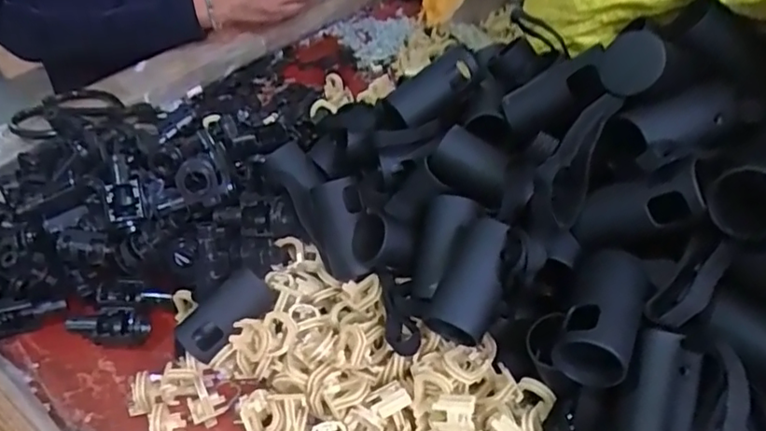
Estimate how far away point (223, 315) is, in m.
0.351
